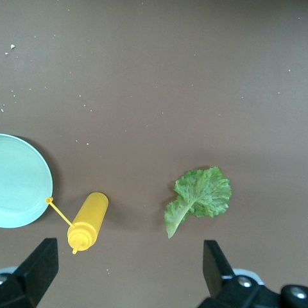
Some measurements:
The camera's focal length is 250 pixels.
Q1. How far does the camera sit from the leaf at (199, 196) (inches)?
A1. I'd say 20.1 in.

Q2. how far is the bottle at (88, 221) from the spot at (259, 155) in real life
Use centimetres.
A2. 36.2 cm

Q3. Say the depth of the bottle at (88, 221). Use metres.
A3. I'd say 0.395 m.

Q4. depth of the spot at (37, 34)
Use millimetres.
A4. About 454 mm.

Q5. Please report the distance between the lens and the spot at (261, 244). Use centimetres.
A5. About 56.0 cm.

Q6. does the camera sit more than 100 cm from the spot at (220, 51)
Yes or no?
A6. No

